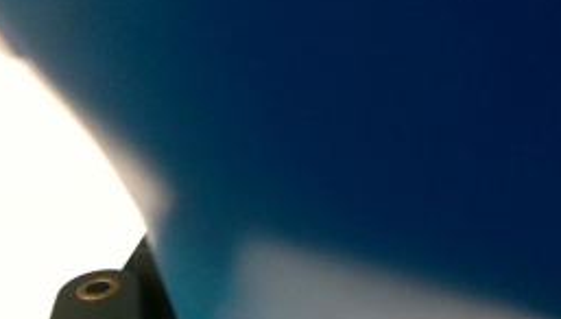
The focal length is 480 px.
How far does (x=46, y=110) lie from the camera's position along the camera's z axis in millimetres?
324

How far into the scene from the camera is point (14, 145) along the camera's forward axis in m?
0.309

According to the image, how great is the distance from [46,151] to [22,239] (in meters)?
0.061

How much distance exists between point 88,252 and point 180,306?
204 millimetres

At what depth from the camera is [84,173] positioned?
0.292 meters

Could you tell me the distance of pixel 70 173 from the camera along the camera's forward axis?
293 millimetres

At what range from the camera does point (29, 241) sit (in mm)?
267

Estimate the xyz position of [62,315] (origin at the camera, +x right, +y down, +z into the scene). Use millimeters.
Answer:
(-30, 22, 65)

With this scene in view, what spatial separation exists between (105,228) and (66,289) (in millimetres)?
209

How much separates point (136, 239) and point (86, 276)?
19.7 cm

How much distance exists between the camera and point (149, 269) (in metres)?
0.081

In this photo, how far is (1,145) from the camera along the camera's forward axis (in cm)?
31.0

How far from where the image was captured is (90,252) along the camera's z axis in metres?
0.261

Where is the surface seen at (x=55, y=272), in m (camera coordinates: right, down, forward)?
(-0.121, 0.061, 0.255)

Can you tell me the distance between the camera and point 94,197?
282 millimetres

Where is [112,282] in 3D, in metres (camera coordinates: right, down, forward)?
(-0.026, 0.019, 0.074)

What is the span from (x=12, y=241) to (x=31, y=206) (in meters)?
0.023
